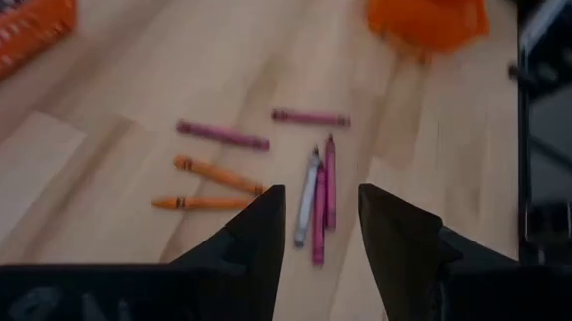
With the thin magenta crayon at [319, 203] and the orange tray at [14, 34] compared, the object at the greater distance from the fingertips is the orange tray.
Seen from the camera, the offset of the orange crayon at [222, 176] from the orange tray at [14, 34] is 13 cm to the right, 10 cm down and 4 cm forward.
